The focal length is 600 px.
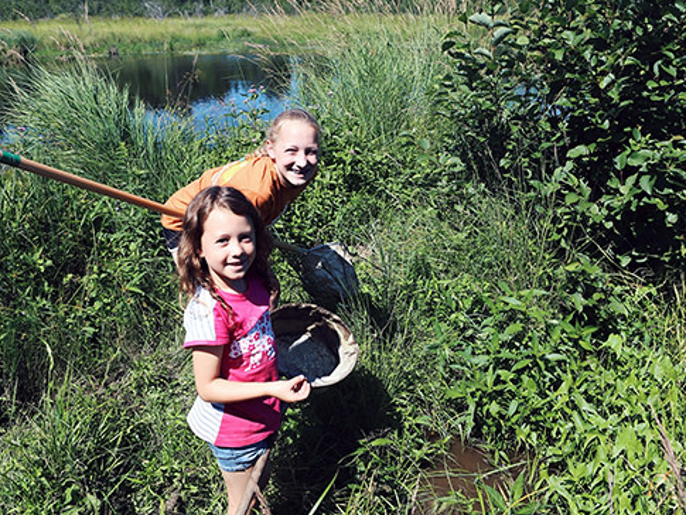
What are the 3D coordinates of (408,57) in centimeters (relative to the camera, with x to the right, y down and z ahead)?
(62, -189, 575)

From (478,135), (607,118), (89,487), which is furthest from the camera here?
(478,135)

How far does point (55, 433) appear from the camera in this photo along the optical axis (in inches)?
90.7

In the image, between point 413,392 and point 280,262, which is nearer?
point 413,392

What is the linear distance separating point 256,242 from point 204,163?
7.95 ft

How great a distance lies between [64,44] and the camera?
5132mm

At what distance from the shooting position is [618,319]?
264cm

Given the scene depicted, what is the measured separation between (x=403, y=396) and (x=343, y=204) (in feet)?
6.06

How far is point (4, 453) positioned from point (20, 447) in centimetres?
13

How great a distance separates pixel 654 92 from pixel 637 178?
417mm

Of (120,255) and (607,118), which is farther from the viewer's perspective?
(120,255)

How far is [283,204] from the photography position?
264cm

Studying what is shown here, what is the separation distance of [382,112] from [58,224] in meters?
2.70

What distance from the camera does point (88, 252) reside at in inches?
138

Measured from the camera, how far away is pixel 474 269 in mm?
3019

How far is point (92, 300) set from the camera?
3.28 m

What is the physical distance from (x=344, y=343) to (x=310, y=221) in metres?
1.55

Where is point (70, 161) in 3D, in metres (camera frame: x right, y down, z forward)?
(-1.79, -0.62, 4.02)

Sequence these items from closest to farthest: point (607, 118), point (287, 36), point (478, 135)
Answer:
1. point (607, 118)
2. point (478, 135)
3. point (287, 36)

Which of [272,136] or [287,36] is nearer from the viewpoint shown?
[272,136]

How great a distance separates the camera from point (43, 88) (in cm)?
443

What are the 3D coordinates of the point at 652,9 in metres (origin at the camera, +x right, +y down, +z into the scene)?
(1.37, -1.09, 2.65)

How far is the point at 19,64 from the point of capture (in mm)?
5102
